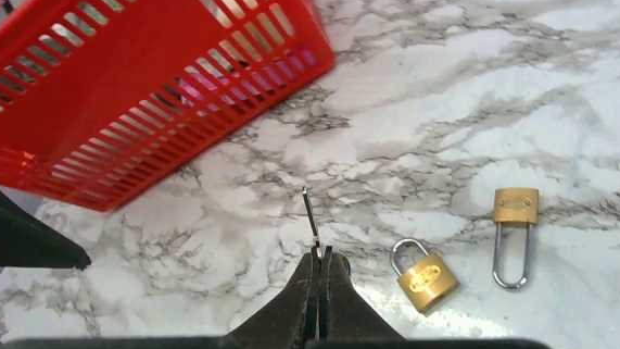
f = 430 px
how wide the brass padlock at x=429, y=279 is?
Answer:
3.6 cm
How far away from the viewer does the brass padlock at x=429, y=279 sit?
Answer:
31.2 cm
